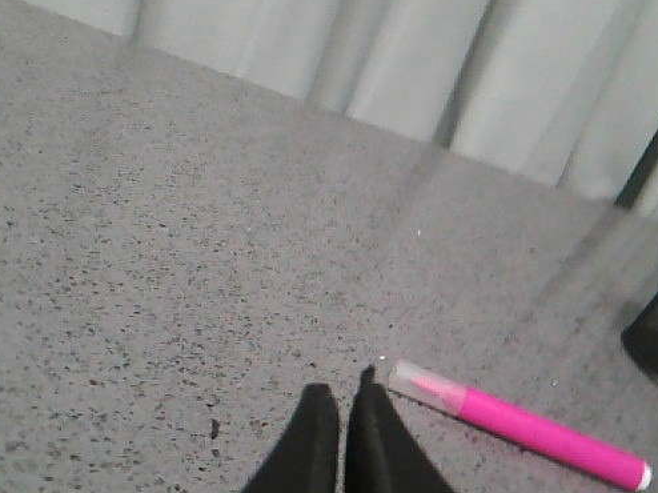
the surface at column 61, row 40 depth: 20 in
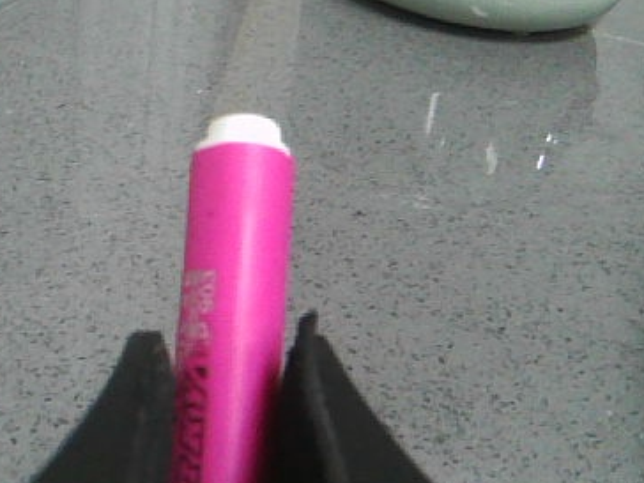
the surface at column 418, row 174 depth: 18 in
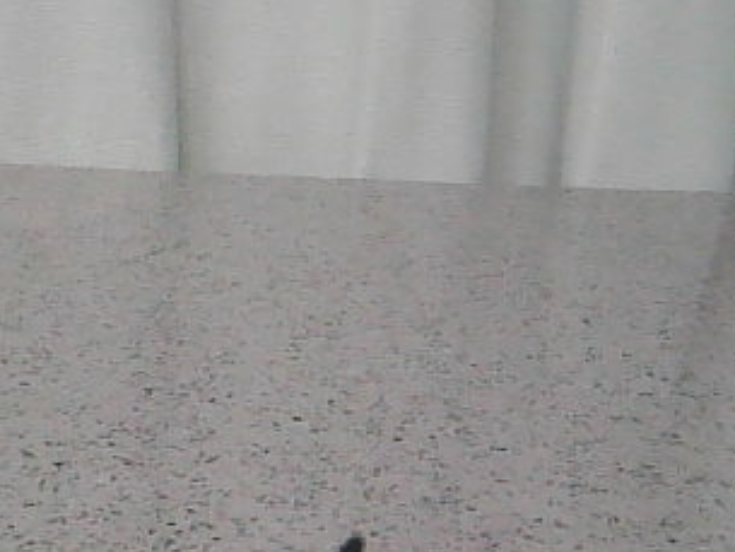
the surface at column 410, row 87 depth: 23 in
